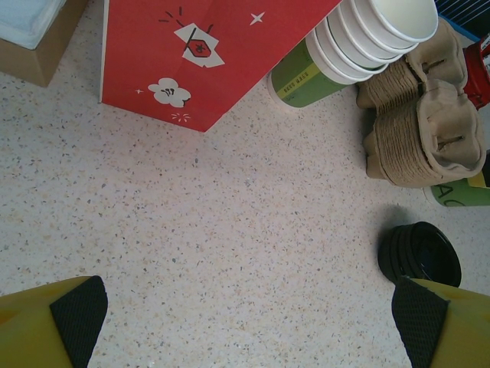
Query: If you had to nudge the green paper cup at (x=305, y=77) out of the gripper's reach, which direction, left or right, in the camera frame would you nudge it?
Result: right
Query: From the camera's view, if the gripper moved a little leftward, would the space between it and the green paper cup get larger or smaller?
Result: larger
